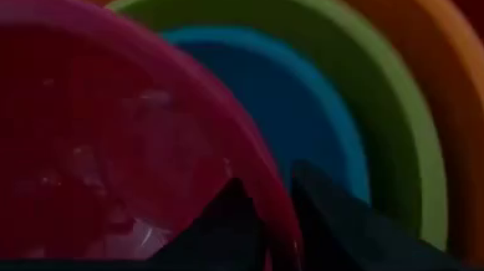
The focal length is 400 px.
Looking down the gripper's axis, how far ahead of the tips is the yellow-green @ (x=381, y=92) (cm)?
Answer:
5.1 cm
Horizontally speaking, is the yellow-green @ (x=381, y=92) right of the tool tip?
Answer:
yes
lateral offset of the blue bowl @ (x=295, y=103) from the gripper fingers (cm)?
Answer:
right 1.6 cm
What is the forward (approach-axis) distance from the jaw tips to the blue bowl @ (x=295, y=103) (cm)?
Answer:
7.0 cm
